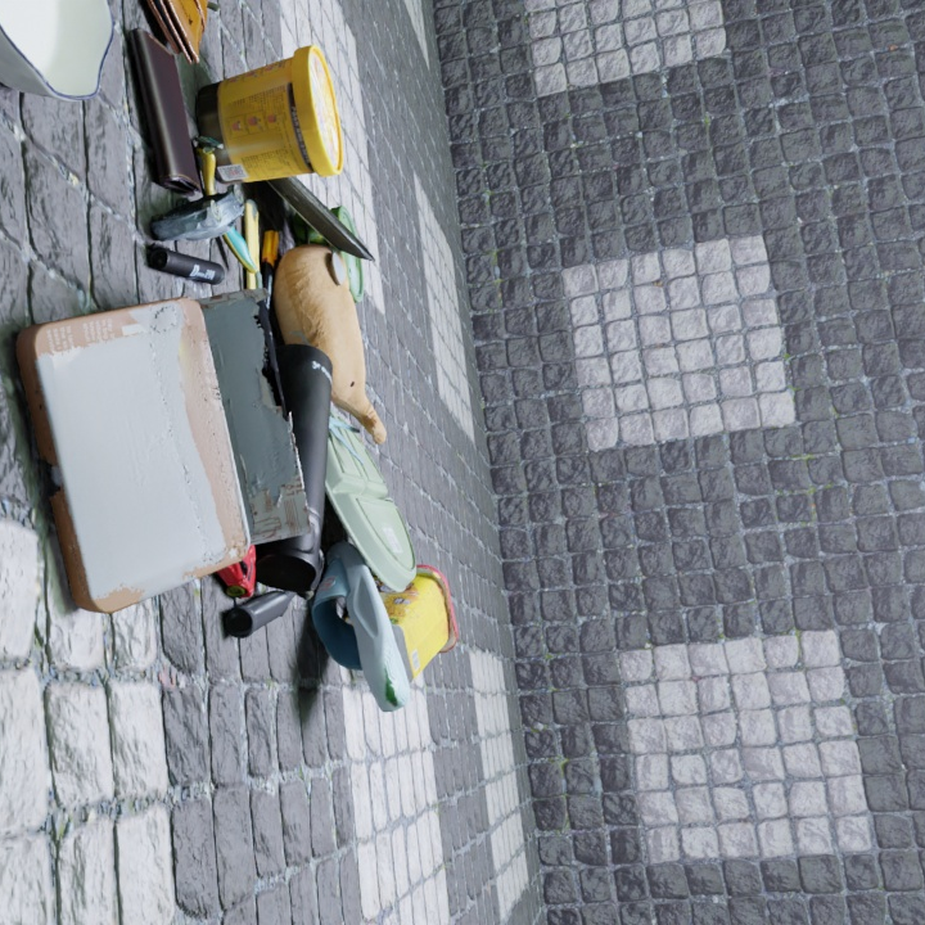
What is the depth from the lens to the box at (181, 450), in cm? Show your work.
Opposite edges: (122, 307), (187, 583)
Physical span parallel to the image plane ≈ 19.1 cm
Span in pixels = √((187 - 122)² + (583 - 307)²) = 284 px
Focal length ≈ 1180 px
Depth = focal length · physical span / span in pixels = 1180 · 19.1 / 284 = 79.4 cm
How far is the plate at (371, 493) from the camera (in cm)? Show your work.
Opposite edges: (329, 421), (410, 583)
Physical span parallel to the image plane ≈ 20.2 cm
Span in pixels = √((410 - 329)² + (583 - 421)²) = 181 px
Depth = focal length · physical span / span in pixels = 1180 · 20.2 / 181 = 131.7 cm
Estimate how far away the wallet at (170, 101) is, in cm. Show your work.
Opposite edges: (147, 30), (179, 193)
Physical span parallel to the image plane ≈ 13.7 cm
Span in pixels = √((179 - 147)² + (193 - 30)²) = 166 px
Depth = focal length · physical span / span in pixels = 1180 · 13.7 / 166 = 97.4 cm
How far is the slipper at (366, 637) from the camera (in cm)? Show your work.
Opposite edges: (328, 553), (398, 710)
Physical span parallel to the image plane ≈ 17.6 cm
Span in pixels = √((398 - 328)² + (710 - 553)²) = 172 px
Depth = focal length · physical span / span in pixels = 1180 · 17.6 / 172 = 120.7 cm
